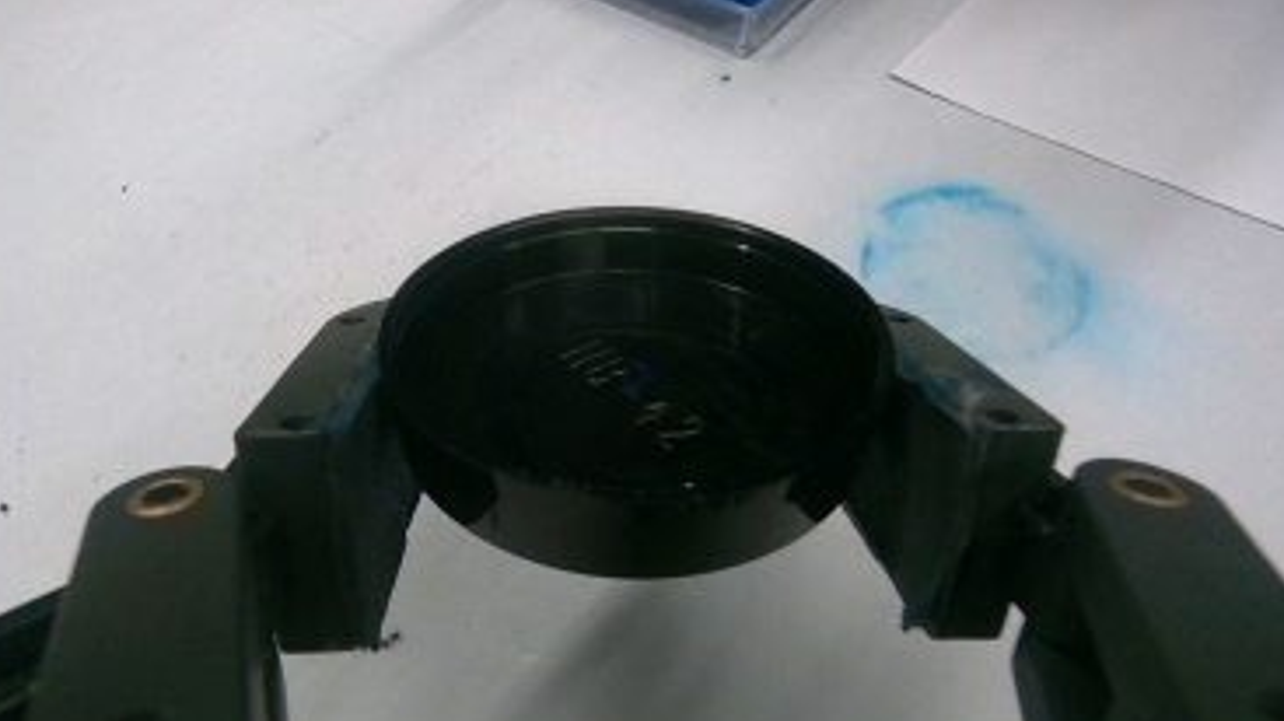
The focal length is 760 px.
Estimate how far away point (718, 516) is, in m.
0.075
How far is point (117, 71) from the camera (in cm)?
23.8
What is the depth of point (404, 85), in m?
0.217
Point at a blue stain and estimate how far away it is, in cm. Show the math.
Location: (963, 260)
Edge pixels: (880, 214), (1082, 326)
Apparent size = √((1082 - 880)² + (326 - 214)²) = 231 px
True size ≈ 4.7 cm
Distance from the camera = focal length × true size / apparent size = 760 × 4.7 / 231 = 15.5 cm
